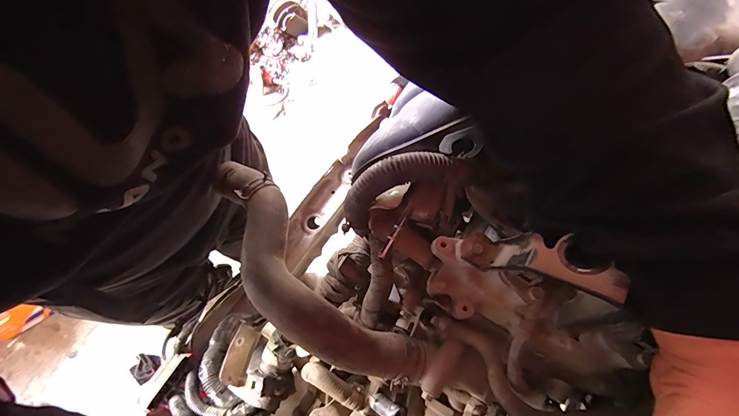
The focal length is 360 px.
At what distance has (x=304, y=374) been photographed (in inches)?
15.67

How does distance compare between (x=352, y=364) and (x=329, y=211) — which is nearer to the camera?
(x=352, y=364)

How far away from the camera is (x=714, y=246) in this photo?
17.6cm

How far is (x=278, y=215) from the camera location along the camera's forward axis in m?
0.36

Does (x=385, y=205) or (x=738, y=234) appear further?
(x=385, y=205)

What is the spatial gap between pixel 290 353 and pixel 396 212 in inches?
9.46

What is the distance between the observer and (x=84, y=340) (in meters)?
1.29

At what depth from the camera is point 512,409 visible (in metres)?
0.29

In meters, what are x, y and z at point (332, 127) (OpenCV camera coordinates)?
(-0.181, -0.387, 1.746)

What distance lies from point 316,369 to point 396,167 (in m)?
0.24

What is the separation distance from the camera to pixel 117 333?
136.2 cm

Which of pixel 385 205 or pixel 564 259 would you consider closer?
pixel 564 259

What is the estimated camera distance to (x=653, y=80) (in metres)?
0.20

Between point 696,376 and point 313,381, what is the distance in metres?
0.32

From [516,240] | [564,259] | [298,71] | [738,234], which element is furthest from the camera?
[298,71]

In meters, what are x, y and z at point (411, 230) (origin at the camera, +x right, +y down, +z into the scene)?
(0.043, 0.023, 0.371)

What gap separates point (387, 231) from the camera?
1.174 feet

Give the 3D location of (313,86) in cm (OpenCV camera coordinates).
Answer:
(-27.4, -59.0, 176.1)

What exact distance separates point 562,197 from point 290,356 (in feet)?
1.21

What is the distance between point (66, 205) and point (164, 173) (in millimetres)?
67

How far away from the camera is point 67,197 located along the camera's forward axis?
0.21 m

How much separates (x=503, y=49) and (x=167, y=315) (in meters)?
0.73

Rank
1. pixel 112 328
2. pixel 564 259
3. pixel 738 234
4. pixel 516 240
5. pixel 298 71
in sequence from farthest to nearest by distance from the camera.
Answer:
pixel 298 71
pixel 112 328
pixel 516 240
pixel 564 259
pixel 738 234
